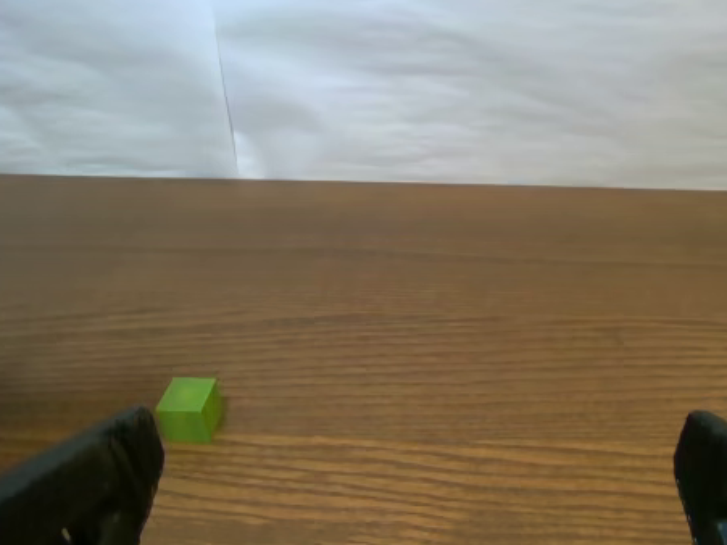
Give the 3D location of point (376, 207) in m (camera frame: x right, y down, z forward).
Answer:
(0.016, -0.073, 0.591)

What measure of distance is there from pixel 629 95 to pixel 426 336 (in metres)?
0.381

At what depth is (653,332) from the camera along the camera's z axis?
15.24 inches

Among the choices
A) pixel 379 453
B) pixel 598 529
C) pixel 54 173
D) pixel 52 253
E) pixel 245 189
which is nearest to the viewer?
pixel 598 529

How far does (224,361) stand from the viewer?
0.382 metres

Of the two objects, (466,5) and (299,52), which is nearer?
(466,5)

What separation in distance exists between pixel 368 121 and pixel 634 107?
0.300m

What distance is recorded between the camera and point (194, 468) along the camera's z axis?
30.7cm

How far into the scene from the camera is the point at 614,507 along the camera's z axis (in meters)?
0.267

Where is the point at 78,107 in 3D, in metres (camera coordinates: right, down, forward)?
(-0.328, -0.191, 0.644)

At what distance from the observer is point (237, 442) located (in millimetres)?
321

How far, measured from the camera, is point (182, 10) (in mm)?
570

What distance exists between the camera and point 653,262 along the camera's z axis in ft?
1.551

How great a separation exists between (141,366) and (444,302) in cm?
23.1

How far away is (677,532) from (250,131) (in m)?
0.564

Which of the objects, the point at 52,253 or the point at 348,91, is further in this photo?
the point at 348,91

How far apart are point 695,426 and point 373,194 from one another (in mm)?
548

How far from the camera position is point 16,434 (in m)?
0.336

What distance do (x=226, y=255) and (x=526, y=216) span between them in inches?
12.29

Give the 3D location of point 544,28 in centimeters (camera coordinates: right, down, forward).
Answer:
(18.8, -25.4, 53.2)

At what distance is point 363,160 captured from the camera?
0.637 m

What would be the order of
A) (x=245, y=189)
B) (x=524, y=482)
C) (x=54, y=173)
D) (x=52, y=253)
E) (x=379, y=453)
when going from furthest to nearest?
1. (x=54, y=173)
2. (x=245, y=189)
3. (x=52, y=253)
4. (x=379, y=453)
5. (x=524, y=482)

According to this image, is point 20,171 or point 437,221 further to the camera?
point 20,171
